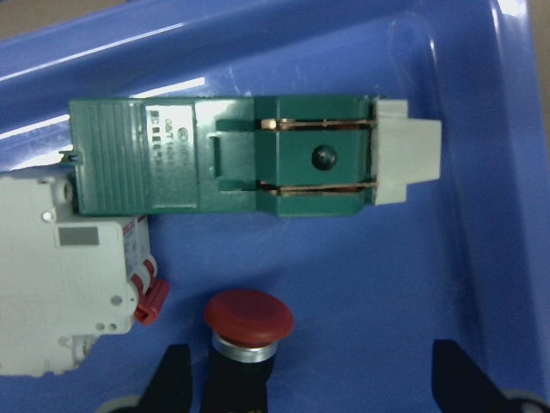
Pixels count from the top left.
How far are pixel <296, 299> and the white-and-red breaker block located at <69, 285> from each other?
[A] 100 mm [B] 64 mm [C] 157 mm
A
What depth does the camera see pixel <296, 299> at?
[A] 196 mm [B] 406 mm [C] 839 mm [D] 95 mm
A
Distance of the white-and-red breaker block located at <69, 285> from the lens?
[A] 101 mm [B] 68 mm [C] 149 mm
C
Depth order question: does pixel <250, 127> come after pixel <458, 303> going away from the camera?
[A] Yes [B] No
B
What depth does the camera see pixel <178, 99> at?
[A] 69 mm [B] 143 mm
B
